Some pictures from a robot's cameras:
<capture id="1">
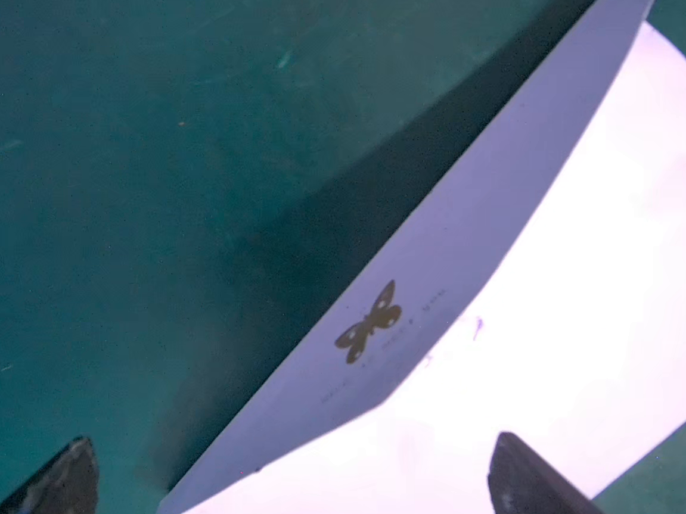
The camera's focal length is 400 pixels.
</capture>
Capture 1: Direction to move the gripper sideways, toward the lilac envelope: right.
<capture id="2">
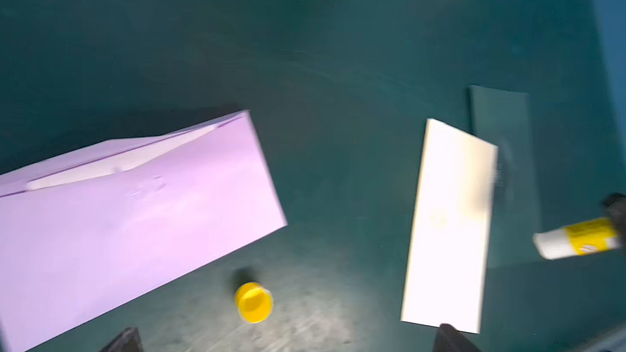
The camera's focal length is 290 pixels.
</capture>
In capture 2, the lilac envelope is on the left.
